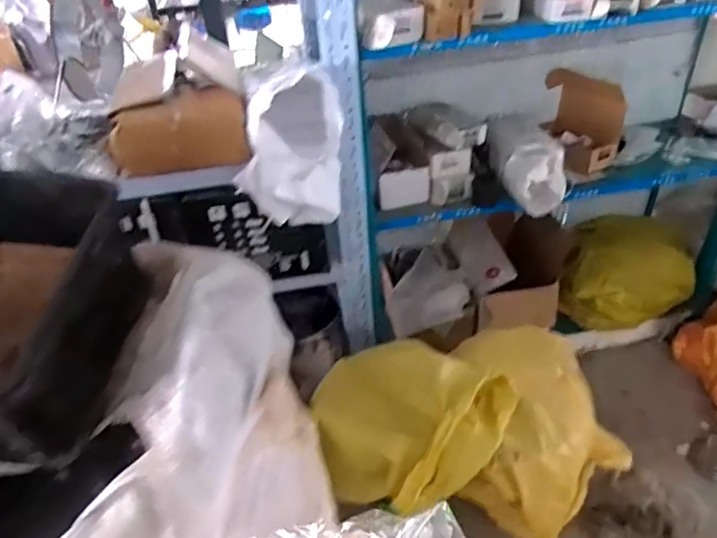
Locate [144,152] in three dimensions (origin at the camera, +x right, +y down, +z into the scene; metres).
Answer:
(-0.493, -0.267, 1.268)

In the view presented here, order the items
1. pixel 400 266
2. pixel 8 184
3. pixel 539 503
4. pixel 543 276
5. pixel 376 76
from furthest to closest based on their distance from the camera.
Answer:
pixel 400 266
pixel 543 276
pixel 376 76
pixel 539 503
pixel 8 184

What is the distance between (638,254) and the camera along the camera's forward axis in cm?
195.6

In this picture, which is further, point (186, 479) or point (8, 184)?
point (8, 184)

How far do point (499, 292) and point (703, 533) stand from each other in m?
0.827

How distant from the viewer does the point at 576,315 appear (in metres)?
1.795

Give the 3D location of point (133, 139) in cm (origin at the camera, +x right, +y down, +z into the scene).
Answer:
(-50.4, -29.0, 123.5)

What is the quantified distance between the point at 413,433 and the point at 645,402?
0.988 meters

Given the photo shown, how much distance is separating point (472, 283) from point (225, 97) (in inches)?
39.76

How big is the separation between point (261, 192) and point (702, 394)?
5.128 feet

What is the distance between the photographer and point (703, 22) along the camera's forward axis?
1693 mm

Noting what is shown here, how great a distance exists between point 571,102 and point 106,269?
4.611ft

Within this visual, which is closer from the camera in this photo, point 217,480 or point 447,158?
point 217,480

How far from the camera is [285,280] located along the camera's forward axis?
60.98 inches

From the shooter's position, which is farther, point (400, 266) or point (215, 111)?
point (400, 266)

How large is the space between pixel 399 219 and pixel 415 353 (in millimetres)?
464

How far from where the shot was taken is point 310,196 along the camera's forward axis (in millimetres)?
1266

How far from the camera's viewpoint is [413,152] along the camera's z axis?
163.2 cm

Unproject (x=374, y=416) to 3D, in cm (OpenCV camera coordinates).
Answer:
(3.7, 34.4, 129.1)

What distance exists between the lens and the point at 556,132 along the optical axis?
5.702ft

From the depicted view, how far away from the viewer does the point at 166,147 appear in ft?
4.088

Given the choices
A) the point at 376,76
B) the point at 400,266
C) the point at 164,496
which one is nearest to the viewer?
the point at 164,496

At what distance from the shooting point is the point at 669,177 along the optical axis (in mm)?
1781
